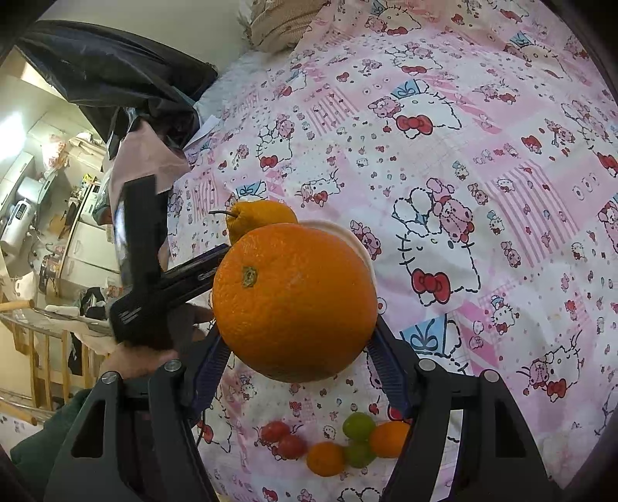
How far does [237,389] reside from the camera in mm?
302

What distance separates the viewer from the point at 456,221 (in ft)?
0.69

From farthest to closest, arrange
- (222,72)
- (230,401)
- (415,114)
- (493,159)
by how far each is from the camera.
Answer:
(222,72)
(230,401)
(415,114)
(493,159)

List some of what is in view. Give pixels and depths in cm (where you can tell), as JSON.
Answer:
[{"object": "black bag", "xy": [116, 77]}, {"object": "bowl", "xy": [357, 243]}, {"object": "stemmed citrus", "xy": [259, 220], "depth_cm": 24.0}]

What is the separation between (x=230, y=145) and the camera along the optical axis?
513mm

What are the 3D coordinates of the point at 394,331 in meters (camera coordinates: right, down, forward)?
(0.098, 0.076, 0.222)

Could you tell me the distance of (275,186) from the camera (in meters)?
0.39

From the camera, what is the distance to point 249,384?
297mm

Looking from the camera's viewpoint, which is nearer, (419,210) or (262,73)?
(419,210)

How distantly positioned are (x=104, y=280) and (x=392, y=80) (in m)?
2.71

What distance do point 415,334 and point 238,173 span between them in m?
0.44

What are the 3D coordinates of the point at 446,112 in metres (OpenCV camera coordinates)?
(0.198, -0.193, 0.231)

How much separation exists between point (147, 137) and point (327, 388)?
0.77 meters

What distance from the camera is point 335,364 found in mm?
79

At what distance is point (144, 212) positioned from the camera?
137mm

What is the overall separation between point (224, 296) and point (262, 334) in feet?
0.06

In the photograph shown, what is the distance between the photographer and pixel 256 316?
0.227ft

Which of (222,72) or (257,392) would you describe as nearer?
(257,392)
